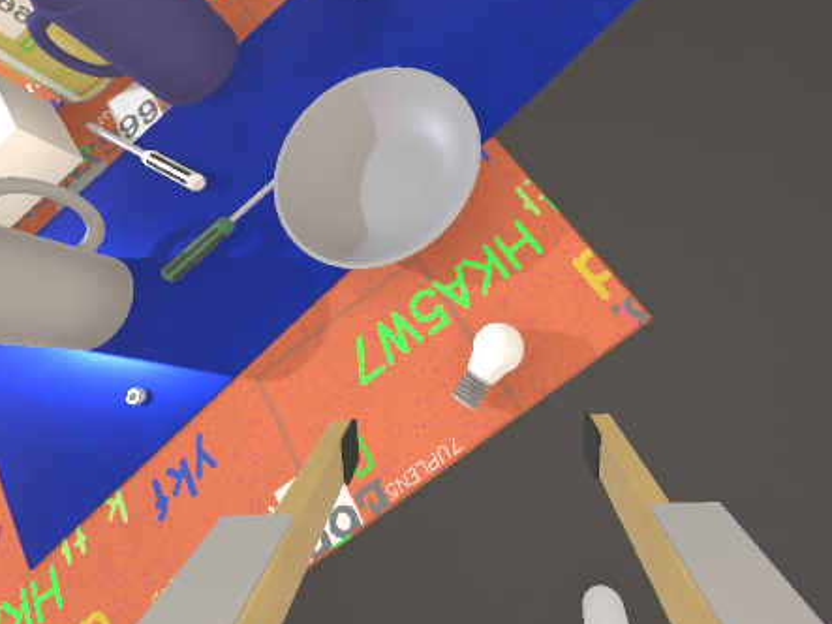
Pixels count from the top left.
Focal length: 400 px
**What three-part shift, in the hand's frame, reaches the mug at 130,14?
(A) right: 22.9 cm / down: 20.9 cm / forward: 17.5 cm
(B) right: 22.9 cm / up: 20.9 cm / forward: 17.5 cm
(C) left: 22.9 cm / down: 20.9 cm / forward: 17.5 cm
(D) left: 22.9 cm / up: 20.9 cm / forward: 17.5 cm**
(D)

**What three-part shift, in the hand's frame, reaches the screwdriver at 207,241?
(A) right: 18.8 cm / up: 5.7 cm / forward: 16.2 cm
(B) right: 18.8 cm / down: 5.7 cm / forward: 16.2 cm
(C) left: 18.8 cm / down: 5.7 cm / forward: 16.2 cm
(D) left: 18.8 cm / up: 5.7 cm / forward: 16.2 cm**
(D)

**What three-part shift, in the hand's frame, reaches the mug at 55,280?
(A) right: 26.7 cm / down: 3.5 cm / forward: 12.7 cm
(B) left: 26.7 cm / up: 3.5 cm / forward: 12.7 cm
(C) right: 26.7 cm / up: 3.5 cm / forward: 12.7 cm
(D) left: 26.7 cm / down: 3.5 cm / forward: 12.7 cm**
(B)

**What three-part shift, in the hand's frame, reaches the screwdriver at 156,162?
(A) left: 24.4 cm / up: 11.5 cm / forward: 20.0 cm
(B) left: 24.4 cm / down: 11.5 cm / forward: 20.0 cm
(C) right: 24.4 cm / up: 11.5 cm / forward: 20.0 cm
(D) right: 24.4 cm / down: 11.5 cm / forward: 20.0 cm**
(A)

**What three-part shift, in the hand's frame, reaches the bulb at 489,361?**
right: 1.0 cm / up: 0.1 cm / forward: 6.9 cm

